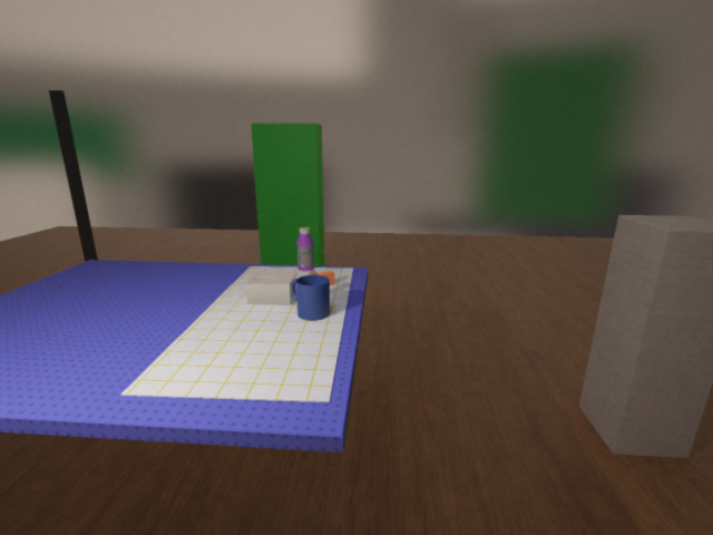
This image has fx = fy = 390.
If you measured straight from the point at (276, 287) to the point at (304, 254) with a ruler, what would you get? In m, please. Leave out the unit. 0.25
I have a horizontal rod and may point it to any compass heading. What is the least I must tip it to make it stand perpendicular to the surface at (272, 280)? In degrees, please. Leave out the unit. 87
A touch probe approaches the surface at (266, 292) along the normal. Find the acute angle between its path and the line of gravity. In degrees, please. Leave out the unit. 90
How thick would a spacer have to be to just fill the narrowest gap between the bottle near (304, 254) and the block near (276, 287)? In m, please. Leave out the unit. 0.17
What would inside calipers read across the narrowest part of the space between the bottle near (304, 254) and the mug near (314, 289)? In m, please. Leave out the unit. 0.25
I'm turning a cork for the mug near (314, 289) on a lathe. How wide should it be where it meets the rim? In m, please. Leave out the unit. 0.07
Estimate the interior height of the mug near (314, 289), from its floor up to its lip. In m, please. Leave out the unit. 0.07
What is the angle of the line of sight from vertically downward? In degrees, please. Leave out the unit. 72
